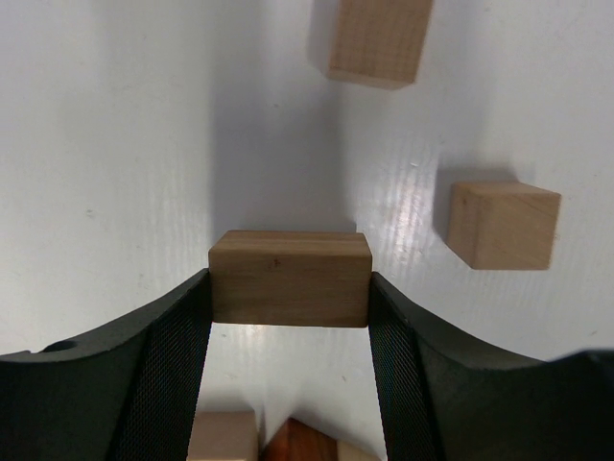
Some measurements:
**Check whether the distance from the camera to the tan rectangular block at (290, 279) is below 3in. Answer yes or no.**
No.

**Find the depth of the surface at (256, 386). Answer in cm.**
19.3cm.

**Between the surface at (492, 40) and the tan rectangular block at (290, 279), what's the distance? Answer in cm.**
12.0cm.

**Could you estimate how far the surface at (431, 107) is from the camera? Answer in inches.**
6.0in.

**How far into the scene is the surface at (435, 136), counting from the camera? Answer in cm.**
15.5cm.

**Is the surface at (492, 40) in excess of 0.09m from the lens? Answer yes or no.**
Yes.

